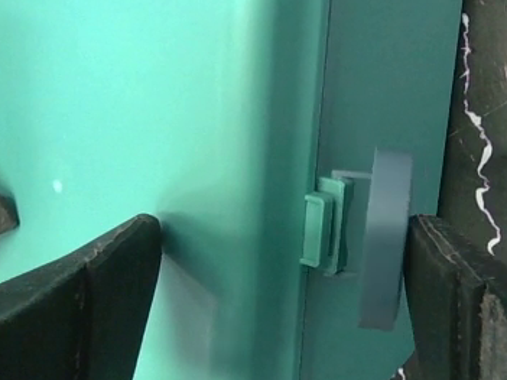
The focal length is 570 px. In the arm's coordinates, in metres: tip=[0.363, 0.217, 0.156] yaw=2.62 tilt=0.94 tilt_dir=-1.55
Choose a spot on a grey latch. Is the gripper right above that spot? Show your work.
Grey latch: at (382, 244)
Where the gripper would land: (280, 225)
Offset right in the picture ≈ 0.031 m
Offset up in the picture ≈ -0.001 m
Picture right, in the arm's axes = (cos(yaw), sin(yaw)) = (cos(2.62), sin(2.62)) = (-0.867, 0.498)
Picture up, in the arm's axes = (-sin(yaw), cos(yaw)) = (-0.498, -0.867)
Move = offset right × picture right + offset up × picture up = 0.031 × (-0.867, 0.498) + (-0.001) × (-0.498, -0.867) = (-0.026, 0.016) m
Goal = tip + move = (0.363, 0.217) + (-0.026, 0.016) = (0.337, 0.233) m
Distance to move = √((-0.026)² + 0.016²) = 0.031 m
Lined up (within 0.02 m)? 0.031 ≥ 0.02, so no
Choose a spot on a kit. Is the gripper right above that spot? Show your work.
Kit: at (139, 26)
Where the gripper would land: (280, 225)
Offset right in the picture ≈ -0.034 m
Offset up in the picture ≈ 0.052 m
Picture right, in the arm's axes = (cos(yaw), sin(yaw)) = (cos(2.62), sin(2.62)) = (-0.867, 0.498)
Picture up, in the arm's axes = (-sin(yaw), cos(yaw)) = (-0.498, -0.867)
Move = offset right × picture right + offset up × picture up = -0.034 × (-0.867, 0.498) + 0.052 × (-0.498, -0.867) = (0.004, -0.062) m
Goal = tip + move = (0.363, 0.217) + (0.004, -0.062) = (0.367, 0.155) m
Distance to move = √(0.004² + (-0.062)²) = 0.062 m
Lined up (within 0.02 m)? 0.062 ≥ 0.02, so no
